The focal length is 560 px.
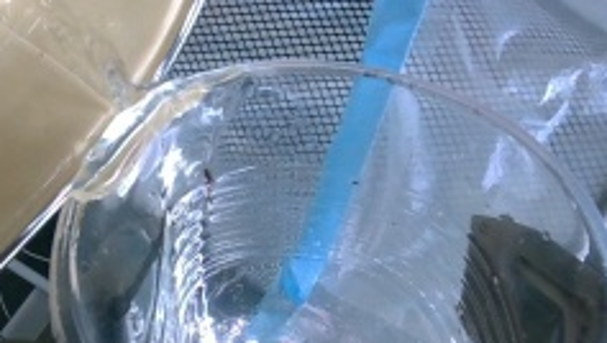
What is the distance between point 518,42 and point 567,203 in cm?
14.7

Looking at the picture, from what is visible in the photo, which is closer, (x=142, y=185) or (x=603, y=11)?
(x=142, y=185)

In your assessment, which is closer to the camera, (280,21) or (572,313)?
(572,313)

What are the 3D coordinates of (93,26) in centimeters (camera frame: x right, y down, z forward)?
(-4.6, -3.2, 12.3)

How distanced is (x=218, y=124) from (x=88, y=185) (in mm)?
35

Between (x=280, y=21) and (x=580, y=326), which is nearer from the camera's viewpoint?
(x=580, y=326)

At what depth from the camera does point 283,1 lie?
0.237 metres

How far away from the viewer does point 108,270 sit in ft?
0.295

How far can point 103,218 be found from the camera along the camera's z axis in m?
0.093

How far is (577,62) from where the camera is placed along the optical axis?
23.1 cm

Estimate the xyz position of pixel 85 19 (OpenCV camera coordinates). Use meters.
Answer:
(-0.048, -0.033, 0.122)

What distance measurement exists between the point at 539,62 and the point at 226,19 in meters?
0.127

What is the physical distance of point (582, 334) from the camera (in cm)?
8.8

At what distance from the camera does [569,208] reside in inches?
3.89

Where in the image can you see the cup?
[344,295]

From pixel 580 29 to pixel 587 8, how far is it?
0.011 metres

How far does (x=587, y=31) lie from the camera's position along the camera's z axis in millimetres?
235

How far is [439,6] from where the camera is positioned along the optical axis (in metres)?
0.224
